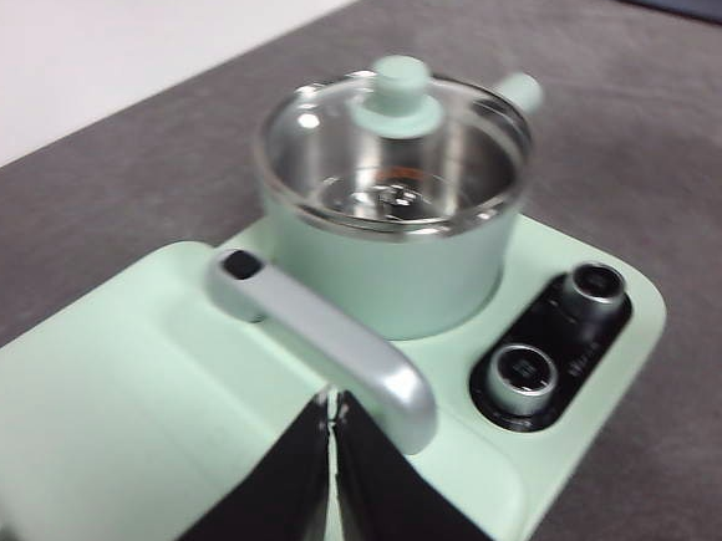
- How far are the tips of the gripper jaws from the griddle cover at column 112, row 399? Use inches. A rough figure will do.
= 8
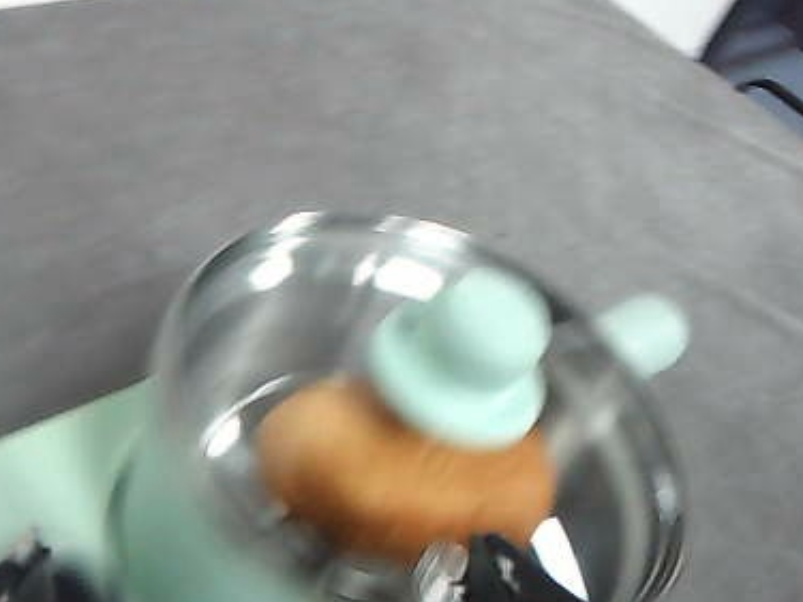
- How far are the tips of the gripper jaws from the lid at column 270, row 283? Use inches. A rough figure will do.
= 8
